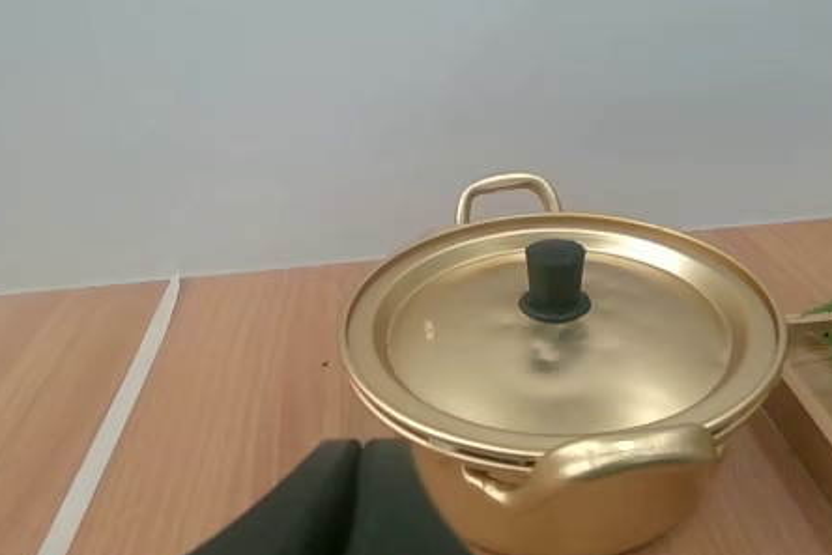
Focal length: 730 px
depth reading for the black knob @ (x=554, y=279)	27 centimetres
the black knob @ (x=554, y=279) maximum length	3 centimetres
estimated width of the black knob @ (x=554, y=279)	2 centimetres
